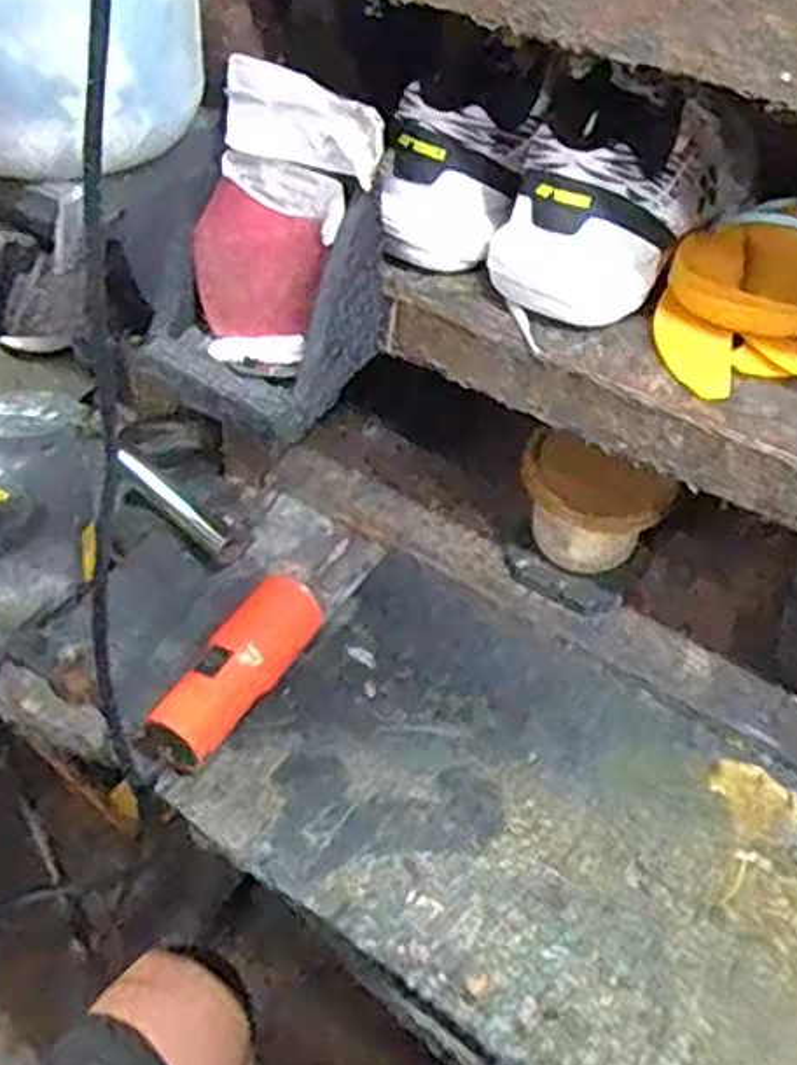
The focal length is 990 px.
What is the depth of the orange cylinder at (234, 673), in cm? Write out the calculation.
Edges: (310, 589), (155, 755)
Real size ~ 13.3 cm
Size in the image = sqrt((310 - 155)**2 + (755 - 589)**2) = 227 px
Depth = focal length * real size / size in the image = 990 * 13.3 / 227 = 58.0 cm
